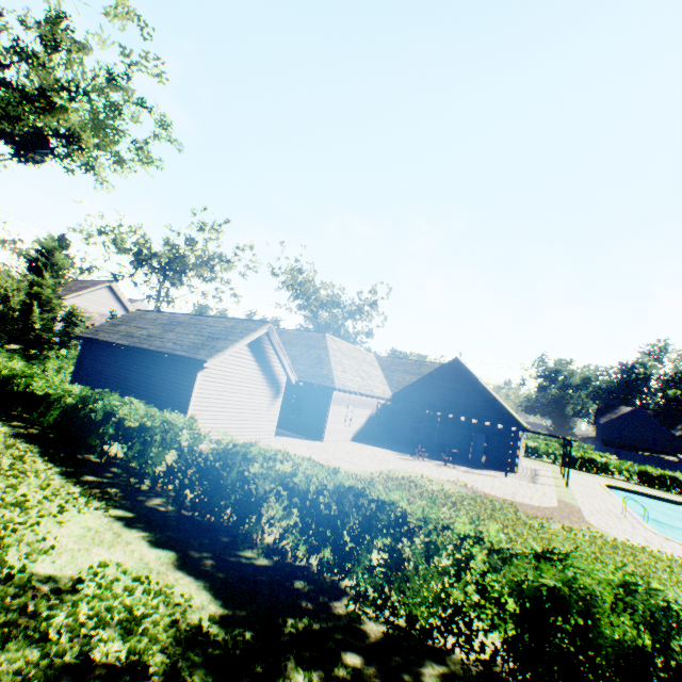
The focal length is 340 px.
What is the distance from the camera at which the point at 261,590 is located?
5.41 metres

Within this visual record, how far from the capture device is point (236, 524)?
6469 millimetres

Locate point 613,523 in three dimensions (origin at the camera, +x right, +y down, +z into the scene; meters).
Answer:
(12.03, 8.08, 15.07)

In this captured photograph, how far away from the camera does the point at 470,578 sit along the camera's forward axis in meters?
7.29

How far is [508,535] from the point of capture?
10312 mm

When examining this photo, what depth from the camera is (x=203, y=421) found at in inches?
535

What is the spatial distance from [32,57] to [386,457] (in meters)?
28.1

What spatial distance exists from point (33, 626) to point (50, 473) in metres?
5.73

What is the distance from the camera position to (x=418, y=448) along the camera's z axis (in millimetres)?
21562

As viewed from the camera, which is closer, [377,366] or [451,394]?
[451,394]

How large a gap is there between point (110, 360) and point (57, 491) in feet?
37.4

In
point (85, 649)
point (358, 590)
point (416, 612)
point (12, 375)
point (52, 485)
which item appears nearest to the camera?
point (85, 649)

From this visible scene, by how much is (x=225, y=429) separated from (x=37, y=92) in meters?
19.9

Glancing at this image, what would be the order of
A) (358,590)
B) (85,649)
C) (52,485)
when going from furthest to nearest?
(52,485) → (358,590) → (85,649)

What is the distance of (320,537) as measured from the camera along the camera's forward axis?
222 inches

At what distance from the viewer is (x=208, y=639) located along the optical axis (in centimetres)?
404

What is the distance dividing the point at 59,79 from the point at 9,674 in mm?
25767

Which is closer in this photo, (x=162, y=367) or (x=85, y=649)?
(x=85, y=649)

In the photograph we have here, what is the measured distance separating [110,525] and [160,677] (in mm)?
3560

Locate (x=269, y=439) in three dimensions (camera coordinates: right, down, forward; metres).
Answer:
(-3.58, 4.91, 16.97)

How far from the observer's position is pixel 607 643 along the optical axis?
3646 mm

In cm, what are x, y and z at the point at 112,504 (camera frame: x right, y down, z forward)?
(-475, 340, 709)

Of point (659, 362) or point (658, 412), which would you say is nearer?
point (658, 412)
